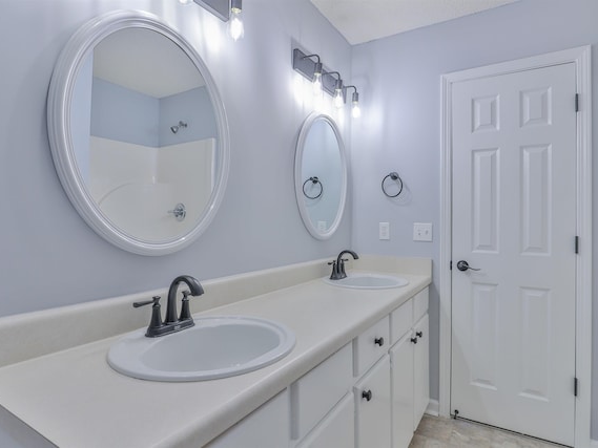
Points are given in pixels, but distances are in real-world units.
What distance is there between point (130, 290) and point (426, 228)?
5.67ft

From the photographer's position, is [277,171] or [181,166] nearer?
[181,166]

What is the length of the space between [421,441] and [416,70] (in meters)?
2.24

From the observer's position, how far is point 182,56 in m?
1.22

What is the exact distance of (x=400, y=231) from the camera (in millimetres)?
2238

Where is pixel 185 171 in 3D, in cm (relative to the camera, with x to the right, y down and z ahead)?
(-41, -19, 125)

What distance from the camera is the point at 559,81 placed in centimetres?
177

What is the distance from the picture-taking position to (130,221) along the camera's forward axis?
1062 mm

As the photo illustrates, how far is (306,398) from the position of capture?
869mm

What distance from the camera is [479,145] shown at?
1.98m

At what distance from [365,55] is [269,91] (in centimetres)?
111

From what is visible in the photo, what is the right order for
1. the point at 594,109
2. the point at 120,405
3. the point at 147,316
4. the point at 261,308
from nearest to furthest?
the point at 120,405 → the point at 147,316 → the point at 261,308 → the point at 594,109

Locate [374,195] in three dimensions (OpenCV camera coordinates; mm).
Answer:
(532, -198, 2340)

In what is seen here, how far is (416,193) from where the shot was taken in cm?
218

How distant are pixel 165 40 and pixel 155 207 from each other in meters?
0.57

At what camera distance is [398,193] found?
7.36ft

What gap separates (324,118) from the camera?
210cm

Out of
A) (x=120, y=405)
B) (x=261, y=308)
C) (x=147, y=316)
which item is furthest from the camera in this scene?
(x=261, y=308)

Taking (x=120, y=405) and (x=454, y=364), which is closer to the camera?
(x=120, y=405)

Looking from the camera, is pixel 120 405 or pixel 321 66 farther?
pixel 321 66

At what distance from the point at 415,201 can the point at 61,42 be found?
75.4 inches

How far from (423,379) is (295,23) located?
6.98 ft

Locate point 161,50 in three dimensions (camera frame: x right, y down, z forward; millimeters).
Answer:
(-466, -589, 1166)
